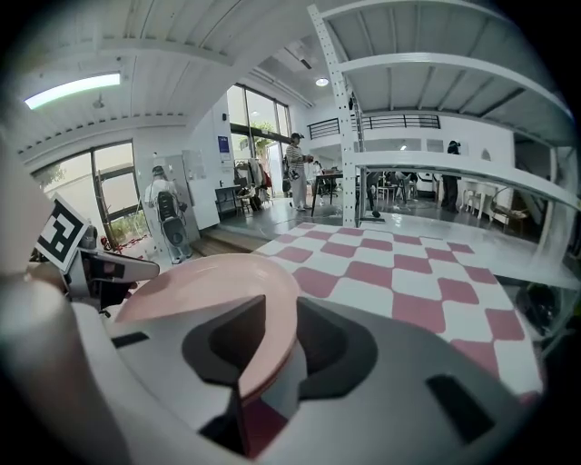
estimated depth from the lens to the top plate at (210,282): 0.17 meters
